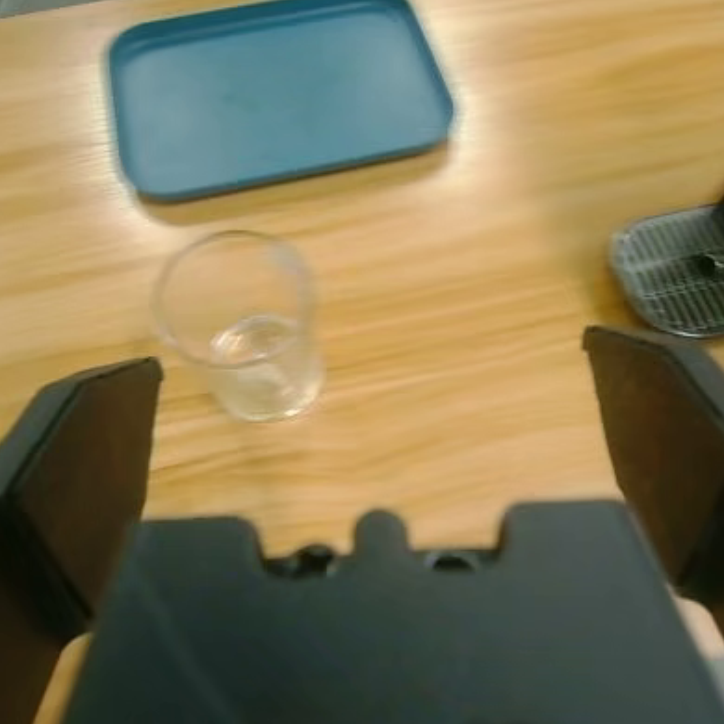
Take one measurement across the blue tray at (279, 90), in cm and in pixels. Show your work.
Actual size ≈ 23.7 cm
Edges: (116, 120), (433, 58)
Size in pixels = √((433 - 116)² + (120 - 58)²) = 323 px
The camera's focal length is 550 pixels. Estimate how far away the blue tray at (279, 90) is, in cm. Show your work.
Distance = focal length × actual size / size in pixels = 550 × 23.7 / 323 = 40.4 cm
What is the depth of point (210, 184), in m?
0.36
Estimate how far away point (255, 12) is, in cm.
42.5
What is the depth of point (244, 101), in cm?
40.1
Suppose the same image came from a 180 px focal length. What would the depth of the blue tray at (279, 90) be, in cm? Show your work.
Distance = focal length × actual size / size in pixels = 180 × 23.7 / 323 = 13.2 cm
